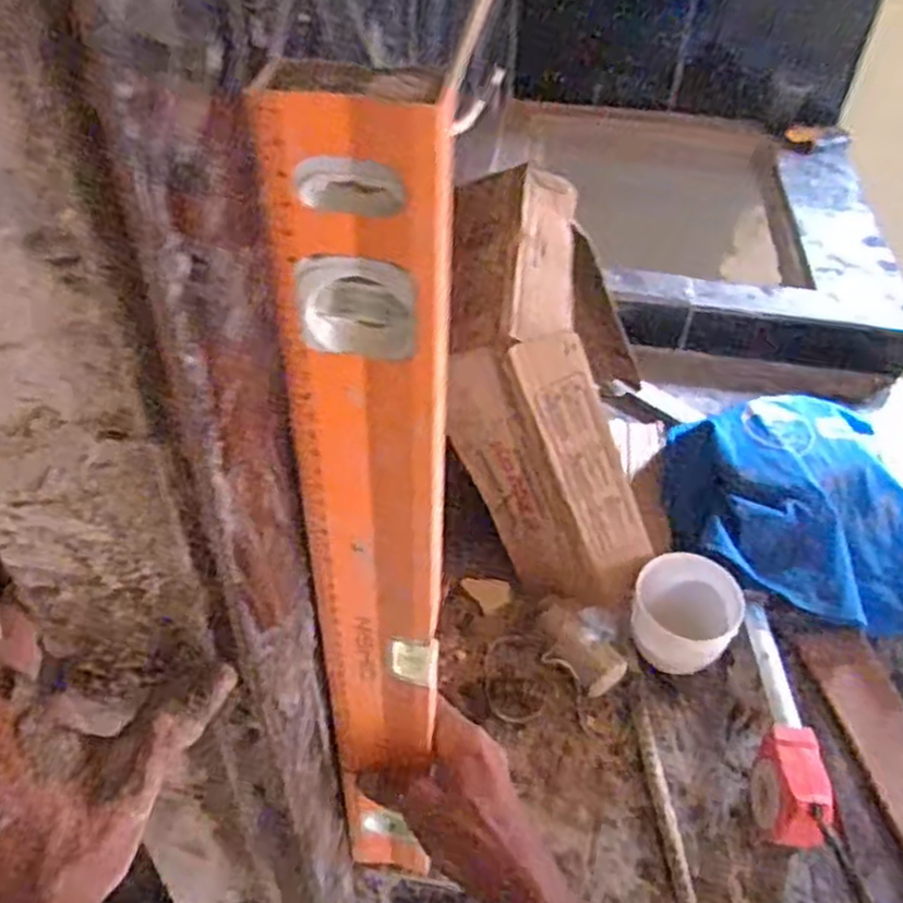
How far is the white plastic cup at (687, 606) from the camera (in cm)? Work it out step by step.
Edges: (687, 552), (687, 674)
Physical size ≈ 11.4 cm
Size in pixels = 674 − 552 = 122 px
Focal length ≈ 850 px
Depth = focal length × physical size ÷ size in pixels = 850 × 11.4 ÷ 122 = 79.4 cm
